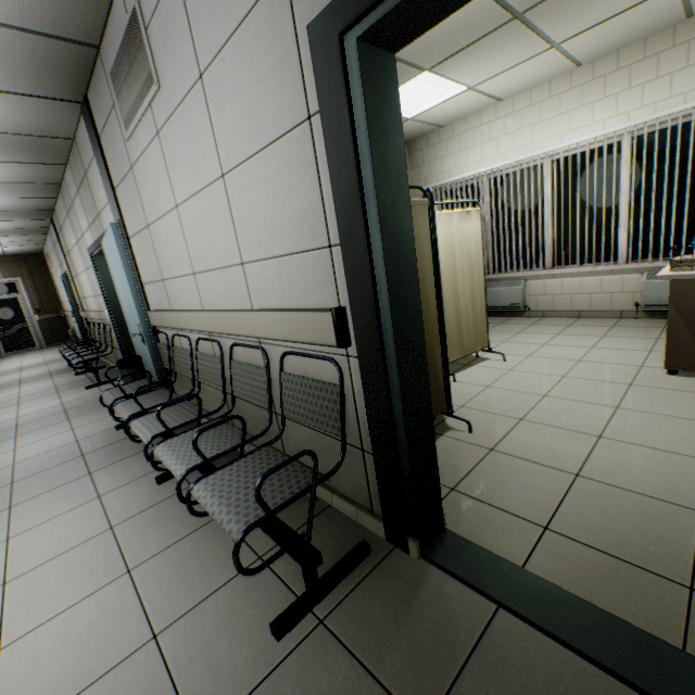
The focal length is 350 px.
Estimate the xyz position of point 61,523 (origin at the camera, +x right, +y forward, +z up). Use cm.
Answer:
(-190, 230, -117)

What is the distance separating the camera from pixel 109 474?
2.86m

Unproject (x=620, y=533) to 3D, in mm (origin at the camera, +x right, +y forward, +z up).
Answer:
(1242, 1580, -847)

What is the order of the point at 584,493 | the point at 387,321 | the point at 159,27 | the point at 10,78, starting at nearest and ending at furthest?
1. the point at 387,321
2. the point at 584,493
3. the point at 159,27
4. the point at 10,78

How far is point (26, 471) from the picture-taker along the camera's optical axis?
3131mm

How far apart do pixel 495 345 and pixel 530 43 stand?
3.33m

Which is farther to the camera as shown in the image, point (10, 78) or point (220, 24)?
point (10, 78)

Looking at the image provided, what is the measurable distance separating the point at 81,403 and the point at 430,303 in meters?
5.18

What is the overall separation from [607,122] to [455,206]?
2242 mm

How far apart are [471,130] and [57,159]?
20.0 ft

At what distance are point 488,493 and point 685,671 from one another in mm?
947

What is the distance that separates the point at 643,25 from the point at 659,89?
2.37ft

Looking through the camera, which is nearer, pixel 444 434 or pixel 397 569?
pixel 397 569

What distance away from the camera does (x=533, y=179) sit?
5.36m

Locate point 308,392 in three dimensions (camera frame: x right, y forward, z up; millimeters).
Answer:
(-197, 1779, -231)

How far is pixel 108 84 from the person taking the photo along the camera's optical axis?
113 inches

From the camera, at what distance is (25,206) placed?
21.7ft

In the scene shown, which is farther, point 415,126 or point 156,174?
point 415,126

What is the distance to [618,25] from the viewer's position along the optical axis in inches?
143

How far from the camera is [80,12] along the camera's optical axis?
238 centimetres

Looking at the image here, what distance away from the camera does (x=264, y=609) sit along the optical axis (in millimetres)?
1492

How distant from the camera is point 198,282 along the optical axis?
105 inches

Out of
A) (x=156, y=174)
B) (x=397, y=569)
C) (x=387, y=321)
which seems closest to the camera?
(x=387, y=321)
